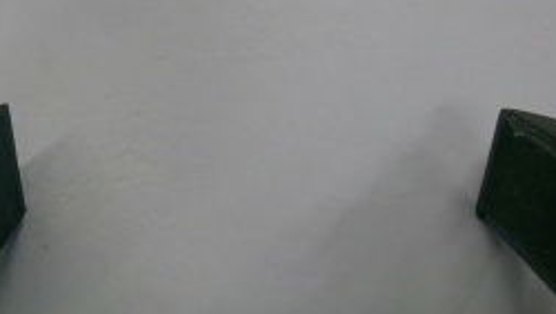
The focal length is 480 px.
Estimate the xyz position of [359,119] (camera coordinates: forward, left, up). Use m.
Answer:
(0.111, -0.018, 0.009)

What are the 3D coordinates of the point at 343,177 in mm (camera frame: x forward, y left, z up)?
(105, -13, -4)

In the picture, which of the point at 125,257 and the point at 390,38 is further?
the point at 390,38

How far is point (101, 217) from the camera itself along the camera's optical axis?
3.70 inches

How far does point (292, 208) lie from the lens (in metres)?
0.10

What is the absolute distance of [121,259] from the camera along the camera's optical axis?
0.301 feet

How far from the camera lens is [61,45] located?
107mm

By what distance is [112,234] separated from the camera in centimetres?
9.3

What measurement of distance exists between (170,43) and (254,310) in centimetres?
6.3

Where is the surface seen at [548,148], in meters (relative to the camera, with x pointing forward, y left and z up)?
(0.078, -0.040, 0.001)

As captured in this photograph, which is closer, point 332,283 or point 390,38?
point 332,283

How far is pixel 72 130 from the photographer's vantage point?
100 millimetres

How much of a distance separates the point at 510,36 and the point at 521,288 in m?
0.06

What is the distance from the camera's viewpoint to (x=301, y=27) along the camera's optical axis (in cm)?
11.8

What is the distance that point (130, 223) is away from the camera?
94mm

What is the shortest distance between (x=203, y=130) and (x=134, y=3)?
3.8 centimetres

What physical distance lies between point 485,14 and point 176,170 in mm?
88

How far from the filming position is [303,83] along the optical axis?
11.2 cm

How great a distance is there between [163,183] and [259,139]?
2.3 centimetres

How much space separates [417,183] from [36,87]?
86 millimetres
